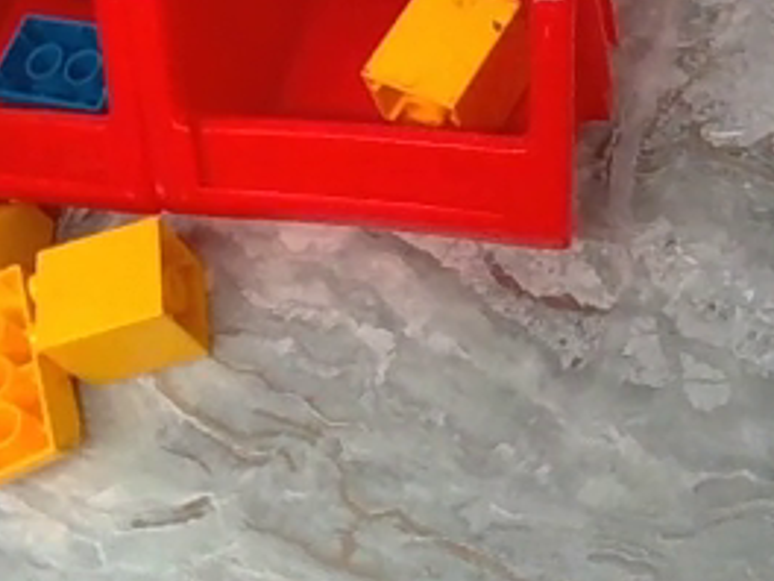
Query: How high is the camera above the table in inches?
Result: Roughly 11.3 in
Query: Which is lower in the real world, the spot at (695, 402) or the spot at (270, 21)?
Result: The spot at (695, 402)
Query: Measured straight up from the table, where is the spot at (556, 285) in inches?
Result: Roughly 0.0 in
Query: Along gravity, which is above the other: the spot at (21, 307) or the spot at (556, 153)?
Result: The spot at (556, 153)
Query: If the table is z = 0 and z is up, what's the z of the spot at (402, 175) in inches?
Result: Roughly 1.6 in
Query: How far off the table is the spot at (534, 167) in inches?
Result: Roughly 1.8 in
